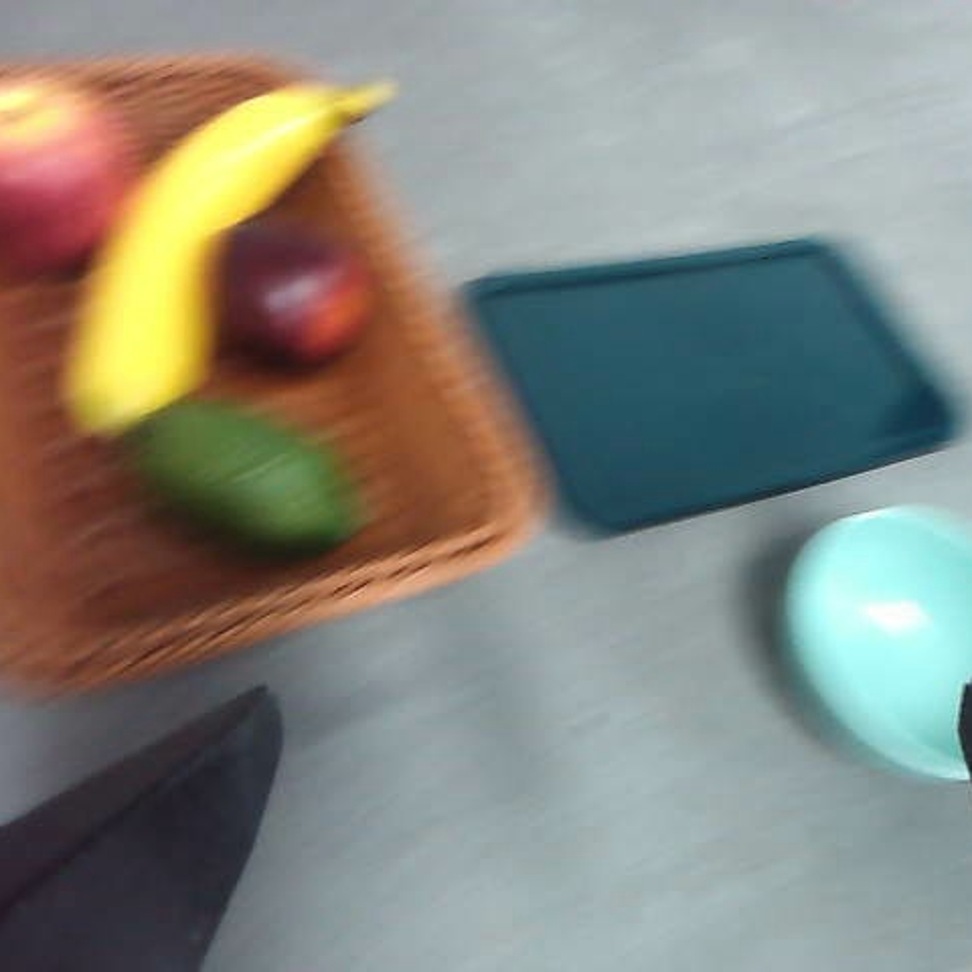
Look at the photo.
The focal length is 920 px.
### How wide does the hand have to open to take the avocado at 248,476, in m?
0.046

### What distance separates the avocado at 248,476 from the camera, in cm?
33.6

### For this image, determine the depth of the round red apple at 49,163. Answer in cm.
36.4

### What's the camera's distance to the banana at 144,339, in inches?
14.5

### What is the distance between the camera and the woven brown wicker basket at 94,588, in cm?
34.6

